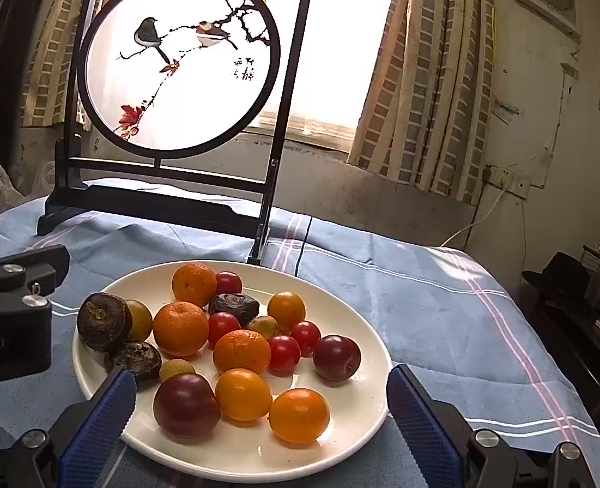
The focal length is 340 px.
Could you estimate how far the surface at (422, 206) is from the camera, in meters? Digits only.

1.129

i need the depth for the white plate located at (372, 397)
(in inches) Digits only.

9.2

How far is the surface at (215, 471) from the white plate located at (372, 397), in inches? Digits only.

5.5

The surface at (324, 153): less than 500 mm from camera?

No

